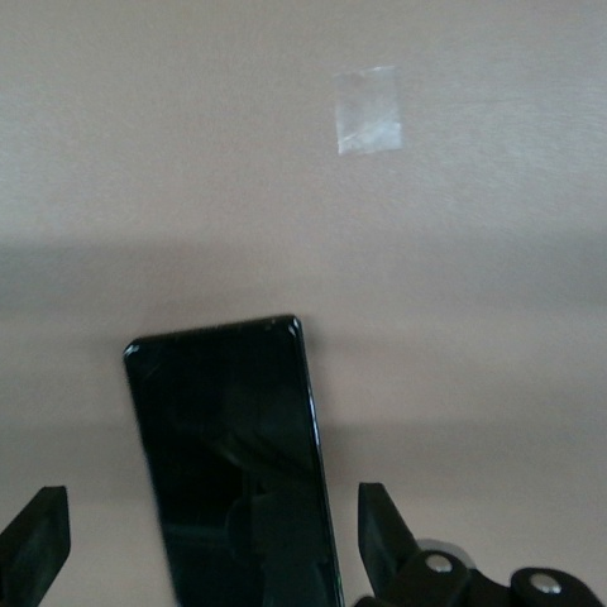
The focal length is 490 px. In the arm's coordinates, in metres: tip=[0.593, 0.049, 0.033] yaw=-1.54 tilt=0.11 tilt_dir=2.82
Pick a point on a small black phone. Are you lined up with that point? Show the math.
Small black phone: at (221, 392)
Going straight down, the gripper lands at: (223, 450)
Error right in the picture ≈ 0.000 m
Error up in the picture ≈ 0.024 m
Picture right, in the arm's axes = (cos(yaw), sin(yaw)) = (cos(-1.54), sin(-1.54)) = (0.031, -1.000)
Picture up, in the arm's axes = (-sin(yaw), cos(yaw)) = (1.000, 0.031)
Move = error right × picture right + error up × picture up = 0.000 × (0.031, -1.000) + 0.024 × (1.000, 0.031) = (0.024, 0.001) m
Target = tip + move = (0.593, 0.049) + (0.024, 0.001) = (0.617, 0.050) m
Distance to move = √(0.024² + 0.001²) = 0.024 m
Lined up (within 0.02 m)? 0.024 ≥ 0.02, so no
